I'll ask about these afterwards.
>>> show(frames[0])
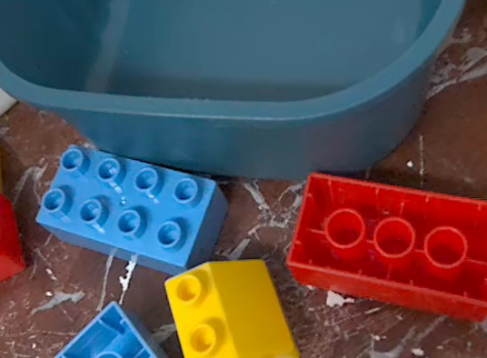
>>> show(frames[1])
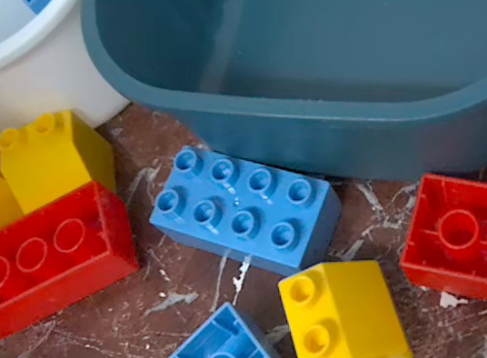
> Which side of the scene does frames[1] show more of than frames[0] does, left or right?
left
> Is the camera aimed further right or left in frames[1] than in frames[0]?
left
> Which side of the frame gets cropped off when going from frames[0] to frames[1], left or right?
right
